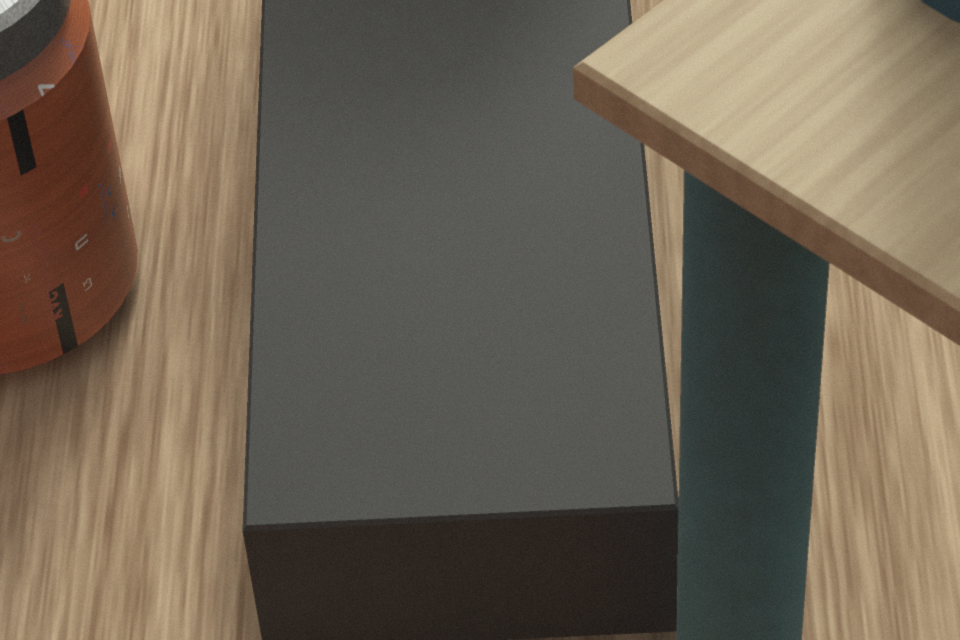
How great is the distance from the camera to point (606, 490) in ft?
1.65

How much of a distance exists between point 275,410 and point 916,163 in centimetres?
18.8

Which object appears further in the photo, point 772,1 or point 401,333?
point 401,333

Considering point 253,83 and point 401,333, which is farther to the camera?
point 253,83

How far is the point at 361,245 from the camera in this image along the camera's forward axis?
54.6cm

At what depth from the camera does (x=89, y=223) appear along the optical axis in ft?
1.83

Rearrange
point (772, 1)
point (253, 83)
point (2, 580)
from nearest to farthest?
point (772, 1), point (2, 580), point (253, 83)

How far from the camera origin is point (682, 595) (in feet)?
1.58

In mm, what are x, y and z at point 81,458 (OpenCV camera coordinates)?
(-81, 28, 564)

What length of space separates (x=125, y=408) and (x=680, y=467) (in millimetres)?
155

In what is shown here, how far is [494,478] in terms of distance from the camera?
19.89 inches

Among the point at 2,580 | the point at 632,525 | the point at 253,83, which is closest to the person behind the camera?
the point at 632,525

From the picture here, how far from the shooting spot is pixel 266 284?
54.0cm

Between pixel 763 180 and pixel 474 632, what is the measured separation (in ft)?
0.61

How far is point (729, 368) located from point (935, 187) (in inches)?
3.02

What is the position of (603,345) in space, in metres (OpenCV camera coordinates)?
(0.024, 0.005, 0.526)

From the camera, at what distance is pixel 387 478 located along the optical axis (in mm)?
506

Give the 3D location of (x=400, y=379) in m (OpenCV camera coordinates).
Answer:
(-0.015, 0.011, 0.522)

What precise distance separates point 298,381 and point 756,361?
0.409 ft

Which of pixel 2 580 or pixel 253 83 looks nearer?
pixel 2 580

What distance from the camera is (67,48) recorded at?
53.3cm

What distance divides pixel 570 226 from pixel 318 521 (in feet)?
0.28

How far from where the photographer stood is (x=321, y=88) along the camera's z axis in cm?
57.6
